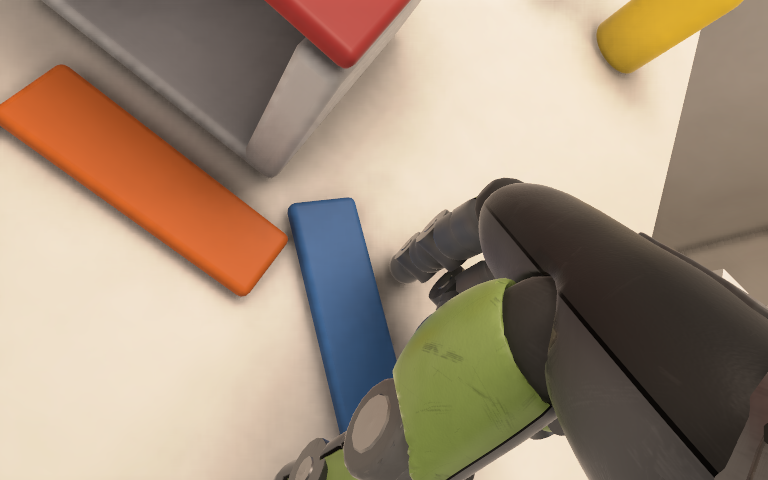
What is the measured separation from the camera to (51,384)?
143mm

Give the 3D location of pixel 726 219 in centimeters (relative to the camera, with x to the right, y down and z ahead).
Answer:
(100.8, -6.0, 138.0)

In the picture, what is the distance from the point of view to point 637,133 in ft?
1.111

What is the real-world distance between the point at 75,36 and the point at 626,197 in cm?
31.1

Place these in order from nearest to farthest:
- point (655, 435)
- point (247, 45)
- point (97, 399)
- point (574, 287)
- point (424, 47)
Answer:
point (655, 435) → point (574, 287) → point (97, 399) → point (247, 45) → point (424, 47)

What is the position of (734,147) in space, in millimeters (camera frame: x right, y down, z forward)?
(903, -238, 1208)

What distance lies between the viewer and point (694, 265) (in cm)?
8.6

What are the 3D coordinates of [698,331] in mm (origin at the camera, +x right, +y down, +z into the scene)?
(42, 12, 63)

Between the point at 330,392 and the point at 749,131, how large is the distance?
1.388 meters

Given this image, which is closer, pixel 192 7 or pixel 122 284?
pixel 122 284

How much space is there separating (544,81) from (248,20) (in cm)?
19.1

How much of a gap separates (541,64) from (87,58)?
10.05 inches

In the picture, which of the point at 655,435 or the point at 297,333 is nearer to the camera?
the point at 655,435

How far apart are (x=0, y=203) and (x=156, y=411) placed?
0.272 feet

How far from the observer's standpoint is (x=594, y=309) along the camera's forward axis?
0.074 metres

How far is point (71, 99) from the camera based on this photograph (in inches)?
6.29

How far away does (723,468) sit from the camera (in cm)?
5.3

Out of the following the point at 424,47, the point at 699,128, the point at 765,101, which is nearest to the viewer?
the point at 424,47

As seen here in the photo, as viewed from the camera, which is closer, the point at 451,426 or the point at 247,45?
the point at 451,426

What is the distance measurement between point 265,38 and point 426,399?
173 millimetres

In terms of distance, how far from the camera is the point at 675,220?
1.468 m

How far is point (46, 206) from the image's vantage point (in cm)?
15.5

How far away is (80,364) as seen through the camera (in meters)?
0.147
